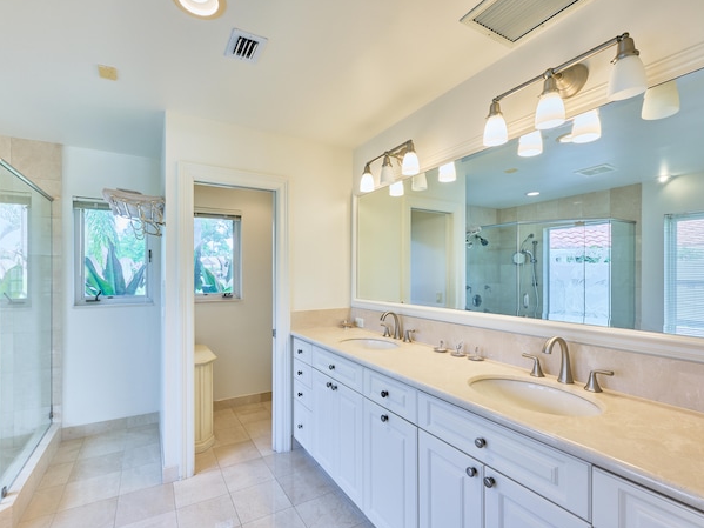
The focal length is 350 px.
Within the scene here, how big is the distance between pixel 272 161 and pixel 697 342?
99.2 inches

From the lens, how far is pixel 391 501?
5.26ft

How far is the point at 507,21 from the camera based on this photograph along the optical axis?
1.45 metres

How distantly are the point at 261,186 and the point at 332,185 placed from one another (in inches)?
23.3

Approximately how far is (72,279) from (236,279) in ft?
4.41

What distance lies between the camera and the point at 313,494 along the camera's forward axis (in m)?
2.14

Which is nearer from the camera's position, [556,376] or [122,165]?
[556,376]

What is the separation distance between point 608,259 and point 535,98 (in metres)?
0.76

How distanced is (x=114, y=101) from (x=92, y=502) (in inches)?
95.1

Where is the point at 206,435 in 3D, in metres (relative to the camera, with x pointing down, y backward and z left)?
(1.33, -2.70, 1.13)

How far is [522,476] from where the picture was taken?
41.5 inches

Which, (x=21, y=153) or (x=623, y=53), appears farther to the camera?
(x=21, y=153)

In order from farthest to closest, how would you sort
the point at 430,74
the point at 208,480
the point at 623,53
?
the point at 208,480
the point at 430,74
the point at 623,53

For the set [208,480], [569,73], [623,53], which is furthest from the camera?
[208,480]

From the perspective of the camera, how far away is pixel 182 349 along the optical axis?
7.60 feet

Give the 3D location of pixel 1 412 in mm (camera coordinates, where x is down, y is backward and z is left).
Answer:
(910, -2142, 2149)

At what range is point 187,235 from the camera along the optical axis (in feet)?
7.61

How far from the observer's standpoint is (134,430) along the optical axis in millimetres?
3052

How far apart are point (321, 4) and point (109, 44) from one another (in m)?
1.01

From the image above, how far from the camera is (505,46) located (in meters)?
1.61

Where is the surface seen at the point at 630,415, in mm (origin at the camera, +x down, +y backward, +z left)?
(475, -1097, -872)

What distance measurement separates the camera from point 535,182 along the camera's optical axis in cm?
168
